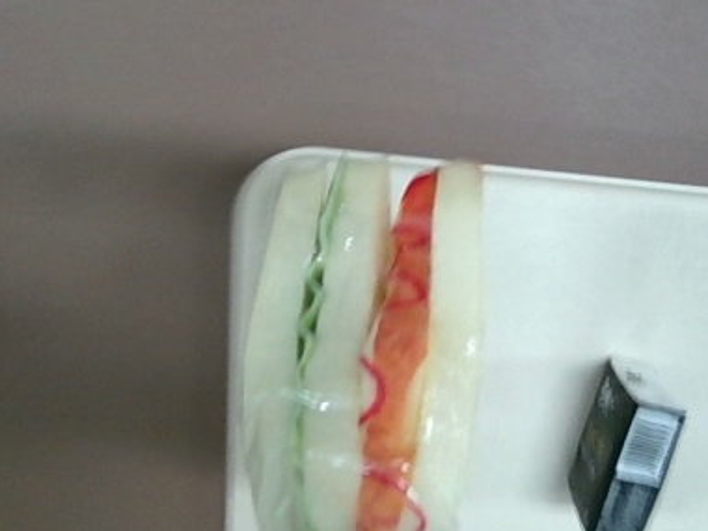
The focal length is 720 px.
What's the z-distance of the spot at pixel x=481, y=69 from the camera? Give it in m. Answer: 0.321m.
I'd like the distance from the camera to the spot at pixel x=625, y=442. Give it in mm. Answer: 294mm.
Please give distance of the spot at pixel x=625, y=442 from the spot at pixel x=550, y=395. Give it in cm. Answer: 6.0cm.
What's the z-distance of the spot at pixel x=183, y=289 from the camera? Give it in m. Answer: 0.358m.
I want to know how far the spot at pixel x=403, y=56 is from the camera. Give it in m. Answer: 0.323m.
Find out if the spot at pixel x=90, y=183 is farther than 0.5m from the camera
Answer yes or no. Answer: No.
